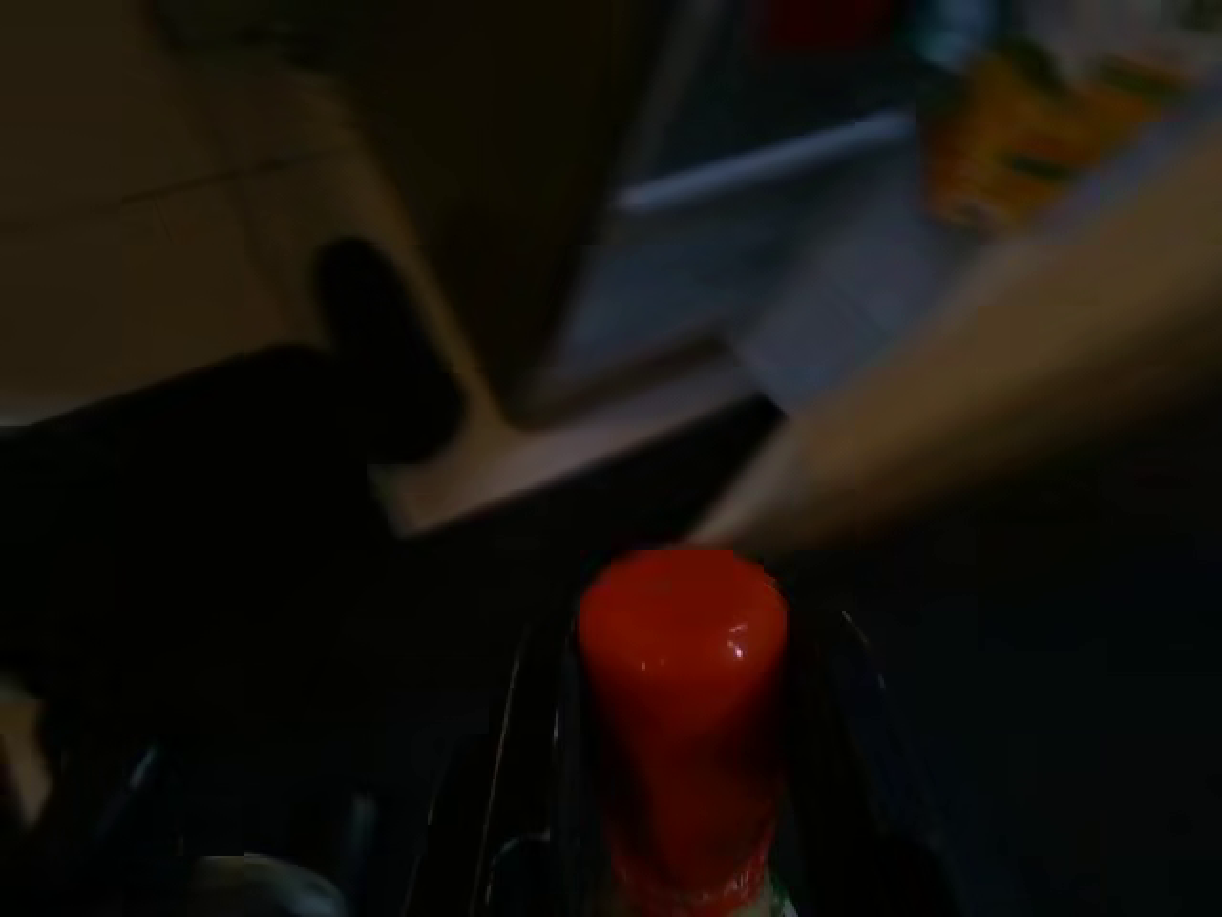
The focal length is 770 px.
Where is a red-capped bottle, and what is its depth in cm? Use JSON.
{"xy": [680, 629], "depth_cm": 8.3}
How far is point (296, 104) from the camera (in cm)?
78.2
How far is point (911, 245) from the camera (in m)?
0.465
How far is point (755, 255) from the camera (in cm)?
60.0
